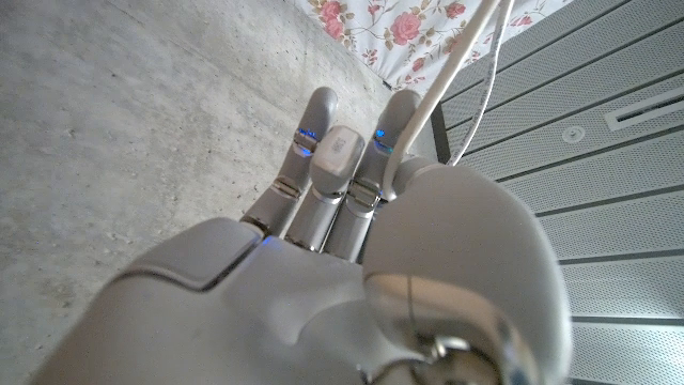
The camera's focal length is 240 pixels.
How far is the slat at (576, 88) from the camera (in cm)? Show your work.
Physical size: about 17.2 cm
Edge pixels: (570, 74), (585, 107)
Apparent size = sqrt((585 - 570)^2 + (107 - 74)^2) = 36 px
Distance from the camera = focal length * physical size / apparent size = 240 * 17.2 / 36 = 114.7 cm
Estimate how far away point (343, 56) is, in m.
0.92
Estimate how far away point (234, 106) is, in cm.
53.0
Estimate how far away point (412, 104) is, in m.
0.10
